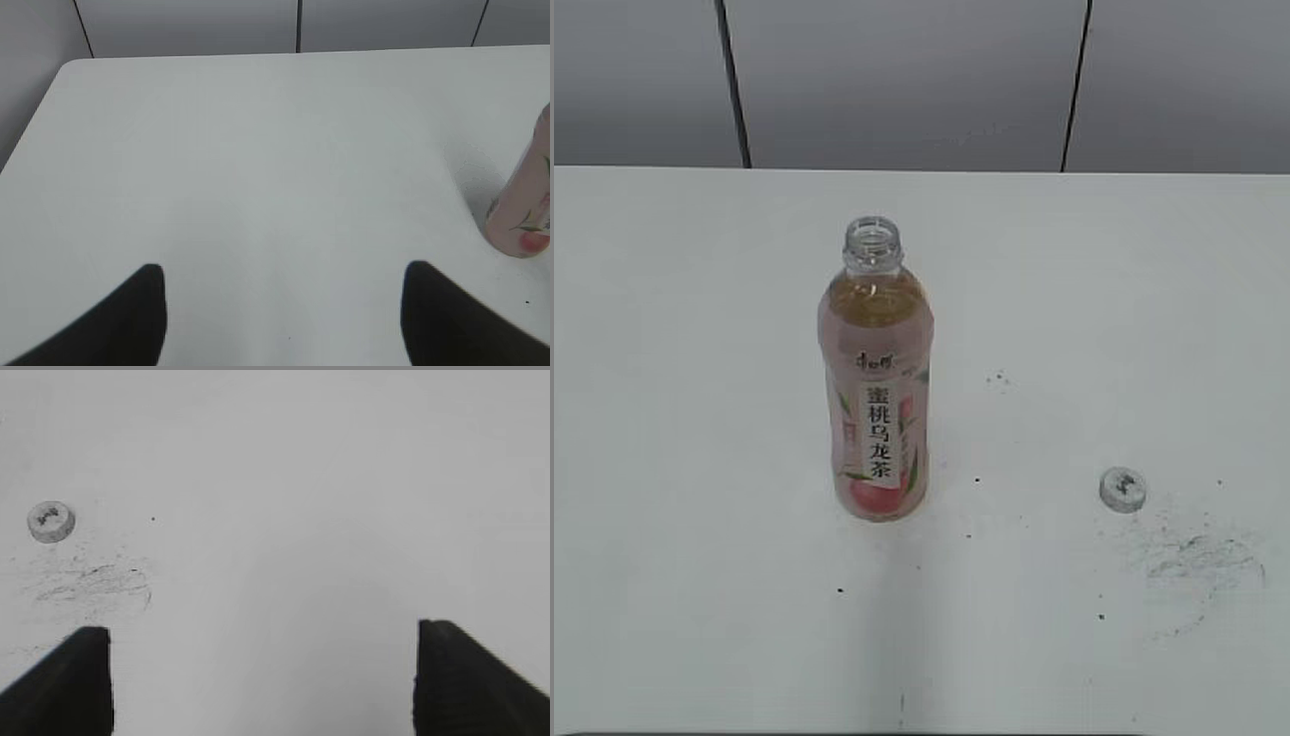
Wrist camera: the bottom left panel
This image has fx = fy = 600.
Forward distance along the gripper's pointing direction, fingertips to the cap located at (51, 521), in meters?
~0.291 meters

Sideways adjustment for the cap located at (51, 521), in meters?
left by 0.145 meters

